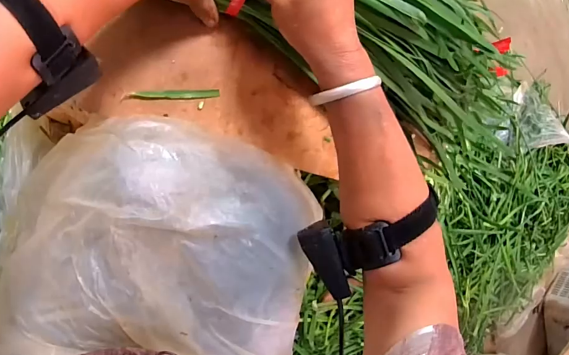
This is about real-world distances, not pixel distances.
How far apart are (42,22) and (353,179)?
24.6 centimetres

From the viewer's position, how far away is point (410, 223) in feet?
0.935

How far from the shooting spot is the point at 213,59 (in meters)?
0.366

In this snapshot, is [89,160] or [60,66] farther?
[89,160]

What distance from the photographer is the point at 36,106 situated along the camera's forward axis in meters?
0.236

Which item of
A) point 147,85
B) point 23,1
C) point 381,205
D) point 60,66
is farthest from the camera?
point 147,85

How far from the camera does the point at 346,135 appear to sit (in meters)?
0.285

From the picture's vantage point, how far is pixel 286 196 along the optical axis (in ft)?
1.166

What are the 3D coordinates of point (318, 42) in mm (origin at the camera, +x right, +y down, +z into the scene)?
(27, -94, 257)

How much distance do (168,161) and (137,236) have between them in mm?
69

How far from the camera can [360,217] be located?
0.967ft

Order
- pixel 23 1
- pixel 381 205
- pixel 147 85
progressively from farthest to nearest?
pixel 147 85, pixel 381 205, pixel 23 1

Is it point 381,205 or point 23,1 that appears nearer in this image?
point 23,1

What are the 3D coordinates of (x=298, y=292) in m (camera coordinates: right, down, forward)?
(0.017, 0.118, 0.377)

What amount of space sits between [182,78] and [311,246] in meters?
0.204

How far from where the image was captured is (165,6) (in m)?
0.339

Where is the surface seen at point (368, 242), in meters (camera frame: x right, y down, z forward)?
(0.068, 0.052, 0.294)

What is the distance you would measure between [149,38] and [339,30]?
0.649 ft

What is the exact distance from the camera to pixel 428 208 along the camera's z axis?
0.286 metres

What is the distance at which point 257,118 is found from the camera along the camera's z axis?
0.387 m

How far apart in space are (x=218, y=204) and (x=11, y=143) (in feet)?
1.154

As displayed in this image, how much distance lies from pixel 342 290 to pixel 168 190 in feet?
0.579
